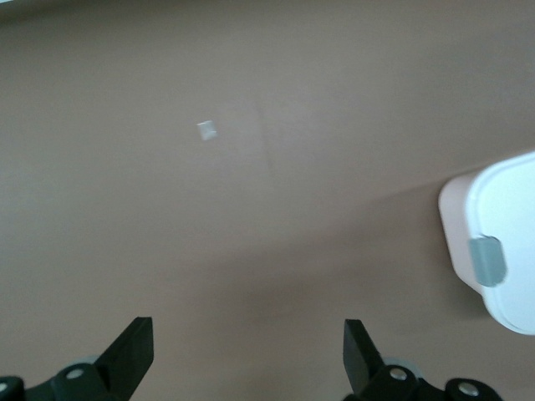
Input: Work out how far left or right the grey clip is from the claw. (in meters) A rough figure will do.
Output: right by 0.29
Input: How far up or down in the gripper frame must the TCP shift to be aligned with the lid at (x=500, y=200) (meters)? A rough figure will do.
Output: up by 0.04
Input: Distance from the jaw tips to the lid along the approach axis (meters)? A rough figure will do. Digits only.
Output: 0.25
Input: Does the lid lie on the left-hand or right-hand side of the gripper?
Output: right
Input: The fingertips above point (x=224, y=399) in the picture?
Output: yes
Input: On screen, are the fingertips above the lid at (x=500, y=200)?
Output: no
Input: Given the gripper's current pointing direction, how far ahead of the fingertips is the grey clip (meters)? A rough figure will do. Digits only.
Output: 0.25
